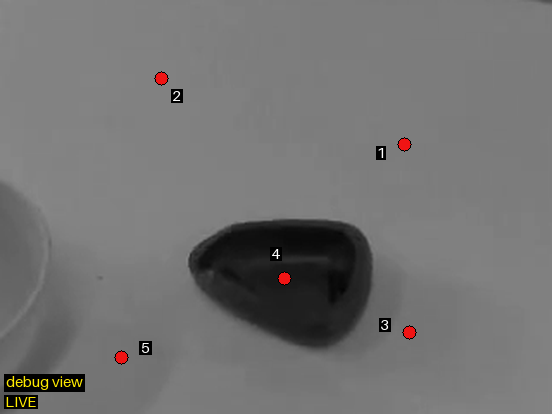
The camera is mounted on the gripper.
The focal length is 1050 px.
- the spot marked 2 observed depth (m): 0.692
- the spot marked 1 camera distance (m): 0.639
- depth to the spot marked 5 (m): 0.518
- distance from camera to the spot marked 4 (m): 0.542
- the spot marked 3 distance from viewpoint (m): 0.529
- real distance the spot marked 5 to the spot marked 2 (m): 0.236
